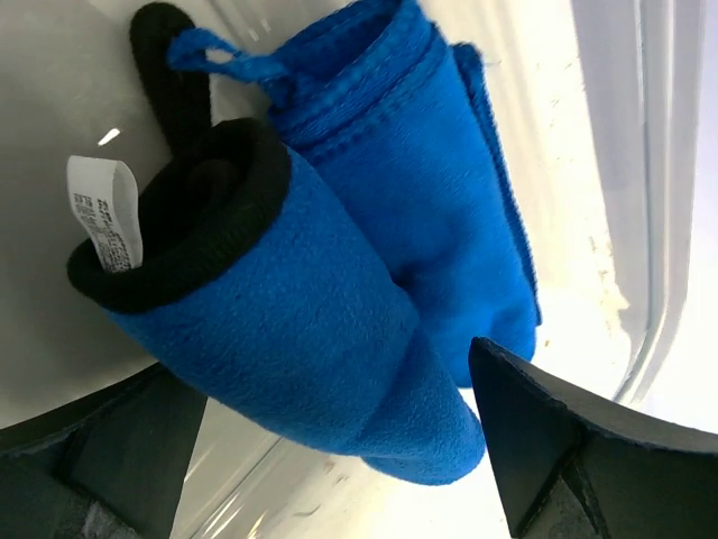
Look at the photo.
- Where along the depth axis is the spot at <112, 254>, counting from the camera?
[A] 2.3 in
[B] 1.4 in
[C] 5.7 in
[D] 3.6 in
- [D] 3.6 in
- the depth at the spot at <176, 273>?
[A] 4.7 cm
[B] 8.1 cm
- [B] 8.1 cm
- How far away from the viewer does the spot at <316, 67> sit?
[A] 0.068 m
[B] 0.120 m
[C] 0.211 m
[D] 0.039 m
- [B] 0.120 m
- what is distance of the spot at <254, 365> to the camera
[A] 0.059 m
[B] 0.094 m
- [B] 0.094 m
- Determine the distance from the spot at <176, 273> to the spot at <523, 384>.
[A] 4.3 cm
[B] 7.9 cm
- [B] 7.9 cm
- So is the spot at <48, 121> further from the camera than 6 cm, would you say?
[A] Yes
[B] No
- [A] Yes
